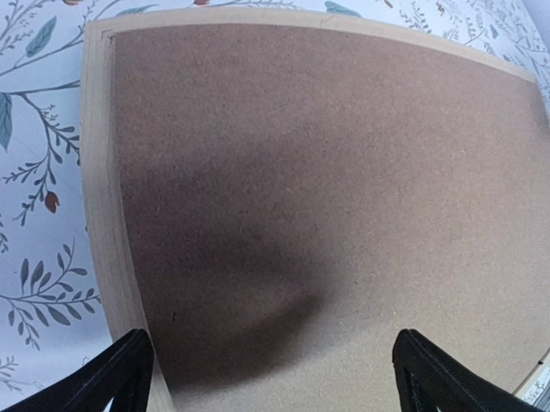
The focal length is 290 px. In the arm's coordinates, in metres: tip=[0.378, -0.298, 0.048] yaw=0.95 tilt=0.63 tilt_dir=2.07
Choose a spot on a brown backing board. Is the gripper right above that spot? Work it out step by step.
Brown backing board: pixel (335, 188)
Where the gripper would land: (252, 325)
Error right in the image ≈ 0.040 m
Error up in the image ≈ 0.063 m
Image right, in the arm's axes = (cos(yaw), sin(yaw)) = (cos(0.95), sin(0.95)) = (0.582, 0.813)
Image up, in the arm's axes = (-sin(yaw), cos(yaw)) = (-0.813, 0.582)
Move = error right × image right + error up × image up = 0.040 × (0.582, 0.813) + 0.063 × (-0.813, 0.582) = (-0.028, 0.069) m
Target = tip + move = (0.378, -0.298) + (-0.028, 0.069) = (0.350, -0.229) m
Distance to move = √((-0.028)² + 0.069²) = 0.074 m
Lined up (within 0.02 m)? 0.074 ≥ 0.02, so no
